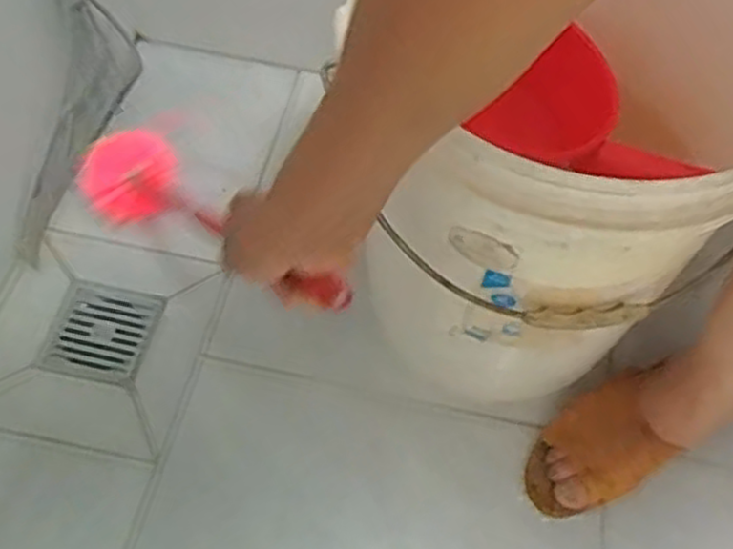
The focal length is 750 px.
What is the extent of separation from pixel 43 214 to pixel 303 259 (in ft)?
1.569

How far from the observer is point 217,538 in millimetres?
658

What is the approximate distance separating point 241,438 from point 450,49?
0.501 meters

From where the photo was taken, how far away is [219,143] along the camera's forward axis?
0.850 m

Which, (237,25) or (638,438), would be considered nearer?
(638,438)

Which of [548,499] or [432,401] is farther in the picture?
[432,401]

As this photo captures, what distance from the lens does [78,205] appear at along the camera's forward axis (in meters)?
0.801

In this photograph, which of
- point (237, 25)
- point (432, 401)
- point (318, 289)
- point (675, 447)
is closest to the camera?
point (318, 289)

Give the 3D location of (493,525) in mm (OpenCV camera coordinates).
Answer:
(112, 221, 659)

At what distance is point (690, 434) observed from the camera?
64.4 cm

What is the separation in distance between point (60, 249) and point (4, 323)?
9.5 centimetres

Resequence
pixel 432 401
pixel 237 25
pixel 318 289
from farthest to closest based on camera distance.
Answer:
pixel 237 25
pixel 432 401
pixel 318 289

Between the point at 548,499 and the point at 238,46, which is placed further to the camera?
the point at 238,46

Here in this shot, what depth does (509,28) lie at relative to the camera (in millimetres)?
287

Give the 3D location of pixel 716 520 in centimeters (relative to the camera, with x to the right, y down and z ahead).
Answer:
(30.7, 21.7, 65.9)

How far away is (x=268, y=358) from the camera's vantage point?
741mm

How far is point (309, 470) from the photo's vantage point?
2.289 feet

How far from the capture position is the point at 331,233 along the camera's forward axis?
405mm

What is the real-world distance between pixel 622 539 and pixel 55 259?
607 millimetres

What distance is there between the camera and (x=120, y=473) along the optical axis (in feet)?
2.211

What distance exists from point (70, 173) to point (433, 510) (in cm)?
50.9

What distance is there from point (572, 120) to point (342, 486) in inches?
14.98

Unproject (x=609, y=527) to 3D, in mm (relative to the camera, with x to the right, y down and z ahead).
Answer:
(210, 219, 647)
